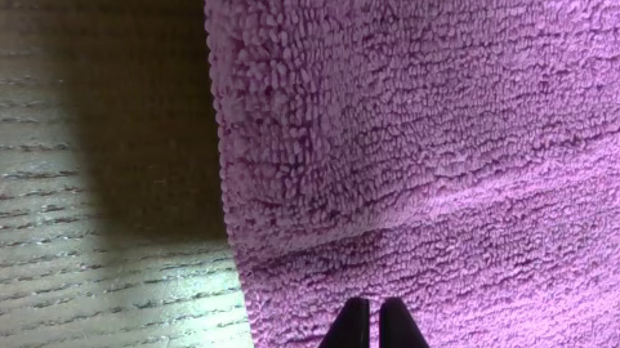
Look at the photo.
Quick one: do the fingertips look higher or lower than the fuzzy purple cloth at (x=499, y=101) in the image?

lower

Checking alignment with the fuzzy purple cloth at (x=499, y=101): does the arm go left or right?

right

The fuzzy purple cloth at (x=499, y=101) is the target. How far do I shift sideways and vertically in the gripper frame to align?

3.2 centimeters right; 4.2 centimeters up

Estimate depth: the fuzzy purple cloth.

10.4 centimeters

